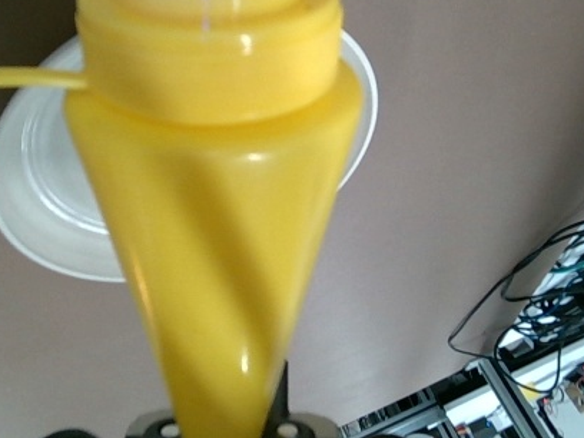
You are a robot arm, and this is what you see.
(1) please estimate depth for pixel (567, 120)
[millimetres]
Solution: 467 mm
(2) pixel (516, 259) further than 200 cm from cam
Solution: no
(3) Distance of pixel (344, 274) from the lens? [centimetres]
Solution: 53.2 cm
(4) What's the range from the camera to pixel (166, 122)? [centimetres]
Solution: 15.3 cm
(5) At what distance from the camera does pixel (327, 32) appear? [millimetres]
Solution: 180 mm
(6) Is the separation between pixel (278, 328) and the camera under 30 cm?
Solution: yes
